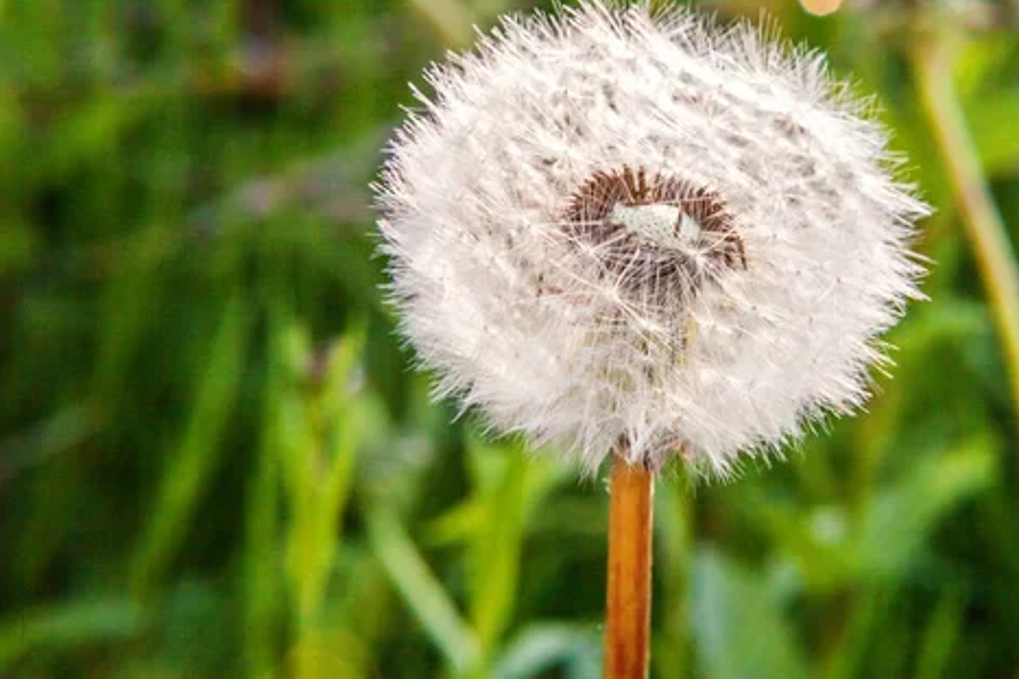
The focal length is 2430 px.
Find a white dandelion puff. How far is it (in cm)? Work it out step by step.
Position in the image: (644, 234)
Edges: (382, 182), (915, 291)
Span in the image = sqrt((915 - 382)**2 + (291 - 182)**2) = 544 px
Physical span ~ 4.5 cm
Distance = focal length * physical span / span in the image = 2430 * 4.5 / 544 = 20.1 cm
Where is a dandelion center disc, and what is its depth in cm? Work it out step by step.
Position in the image: (653, 232)
Edges: (568, 204), (745, 263)
Span in the image = sqrt((745 - 568)**2 + (263 - 204)**2) = 187 px
Physical span ~ 1.5 cm
Distance = focal length * physical span / span in the image = 2430 * 1.5 / 187 = 19.5 cm
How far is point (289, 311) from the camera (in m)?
0.336
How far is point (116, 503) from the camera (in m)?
0.330
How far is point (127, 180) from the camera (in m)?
0.370
